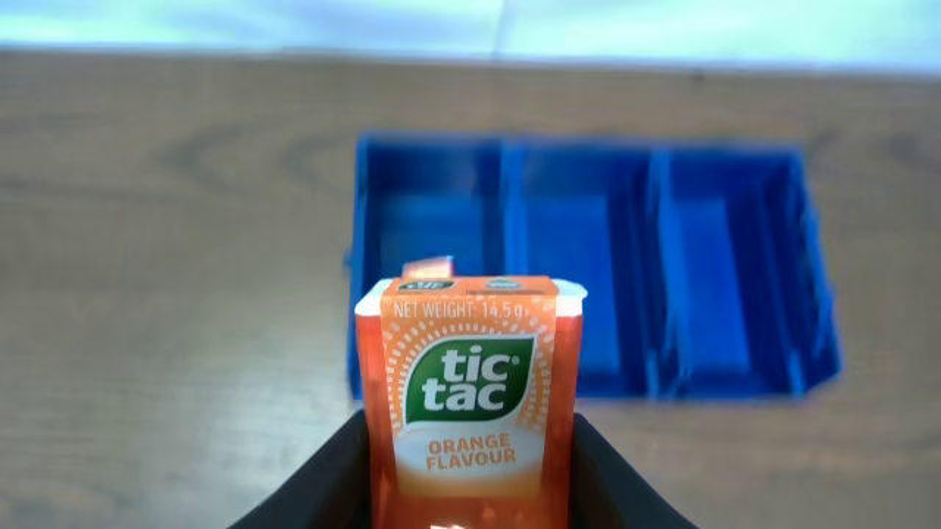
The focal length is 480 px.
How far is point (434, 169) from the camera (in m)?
0.336
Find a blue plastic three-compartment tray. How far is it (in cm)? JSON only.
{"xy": [802, 279], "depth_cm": 30.6}
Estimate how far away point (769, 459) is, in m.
0.356
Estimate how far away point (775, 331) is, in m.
0.321
